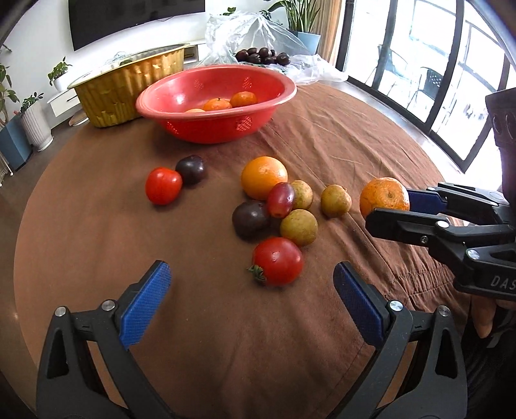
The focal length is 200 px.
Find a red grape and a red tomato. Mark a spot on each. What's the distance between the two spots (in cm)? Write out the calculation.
Red grape: at (281, 199), depth ≈ 13.3 cm
Red tomato: at (278, 260), depth ≈ 11.2 cm
Offset in the image plane ≈ 3.6 cm
Depth offset = 13.3 - 11.2 = 2.1 cm
Distance = √(offset in the image plane² + depth offset²) = √(3.6² + 2.1²) = 4.2 cm
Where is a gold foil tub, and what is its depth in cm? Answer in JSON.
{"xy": [129, 84], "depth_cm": 20.7}
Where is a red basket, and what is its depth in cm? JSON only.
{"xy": [215, 102], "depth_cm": 21.7}
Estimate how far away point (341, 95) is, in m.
0.359
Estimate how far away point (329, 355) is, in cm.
9.5
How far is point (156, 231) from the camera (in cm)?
14.8
